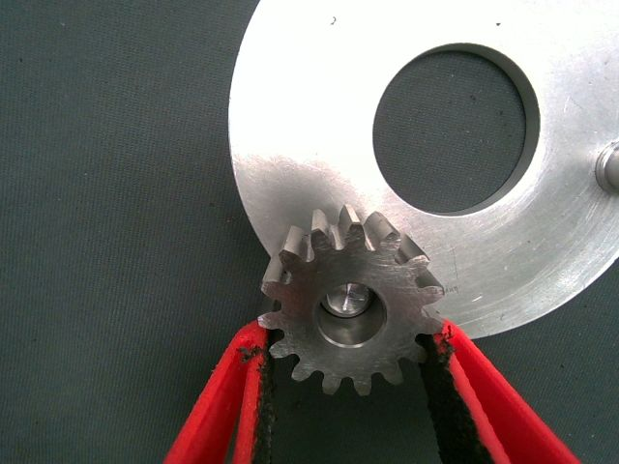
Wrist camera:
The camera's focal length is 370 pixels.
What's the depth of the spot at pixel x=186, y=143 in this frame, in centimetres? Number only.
11.9

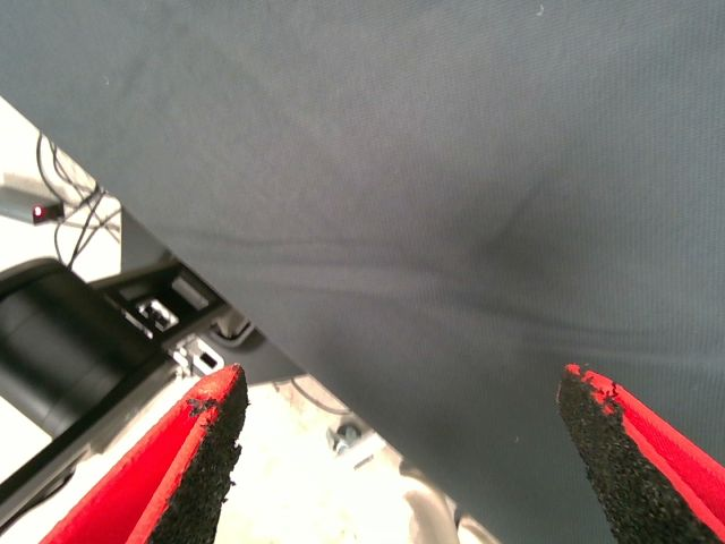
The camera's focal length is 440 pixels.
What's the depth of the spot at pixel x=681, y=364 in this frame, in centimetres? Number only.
12.9

